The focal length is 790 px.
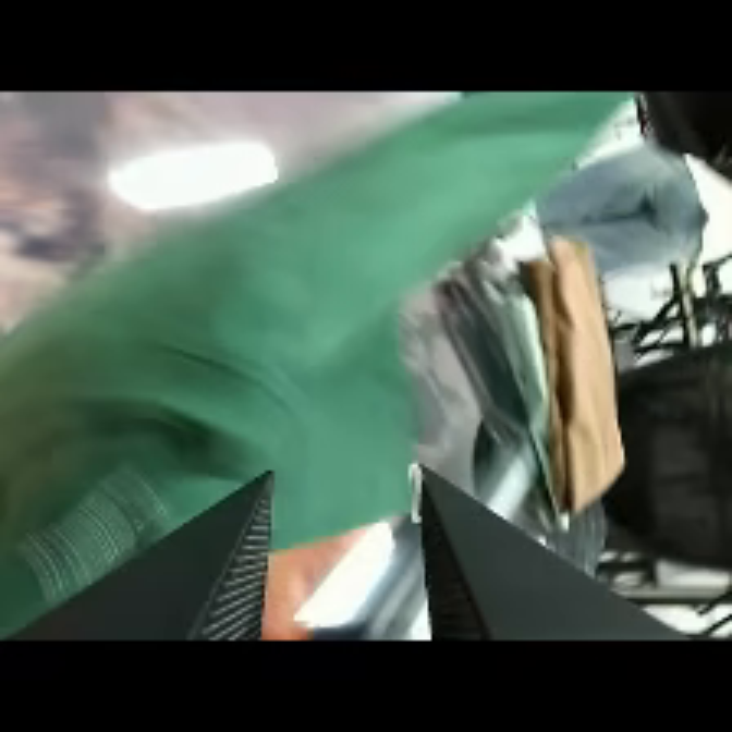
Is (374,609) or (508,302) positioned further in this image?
(508,302)

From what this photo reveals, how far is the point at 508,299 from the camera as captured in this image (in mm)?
901

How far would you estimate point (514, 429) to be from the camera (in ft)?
3.130

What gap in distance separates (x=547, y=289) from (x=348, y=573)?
46.6 centimetres

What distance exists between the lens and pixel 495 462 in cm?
89.0

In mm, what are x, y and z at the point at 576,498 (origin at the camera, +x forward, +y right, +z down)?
(993, 298, 152)

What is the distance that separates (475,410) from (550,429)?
152 mm

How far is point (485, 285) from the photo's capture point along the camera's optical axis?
2.986 feet

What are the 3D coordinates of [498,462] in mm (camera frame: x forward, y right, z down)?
(896, 179, 96)

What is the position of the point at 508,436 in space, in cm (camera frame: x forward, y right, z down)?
(93.7, 19.9, 6.9)

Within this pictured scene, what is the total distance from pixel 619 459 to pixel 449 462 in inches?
15.13

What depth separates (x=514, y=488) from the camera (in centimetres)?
90.8

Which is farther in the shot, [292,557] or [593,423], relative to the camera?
[593,423]

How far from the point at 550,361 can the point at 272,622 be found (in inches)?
21.30

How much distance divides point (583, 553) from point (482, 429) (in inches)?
14.43

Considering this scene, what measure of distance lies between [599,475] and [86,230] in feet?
2.563

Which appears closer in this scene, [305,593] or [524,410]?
[305,593]

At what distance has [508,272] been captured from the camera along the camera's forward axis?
3.065 feet

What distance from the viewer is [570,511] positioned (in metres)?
1.002

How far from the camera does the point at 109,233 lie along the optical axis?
45.0 centimetres

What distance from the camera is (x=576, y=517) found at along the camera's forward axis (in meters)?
1.122
